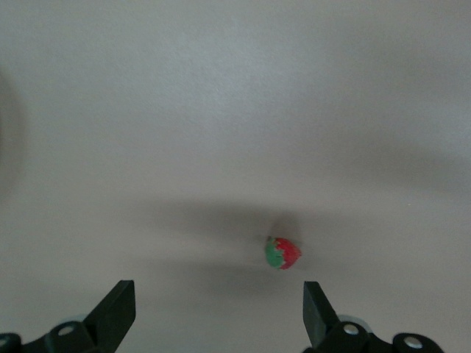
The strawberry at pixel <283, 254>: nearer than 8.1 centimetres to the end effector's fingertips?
no
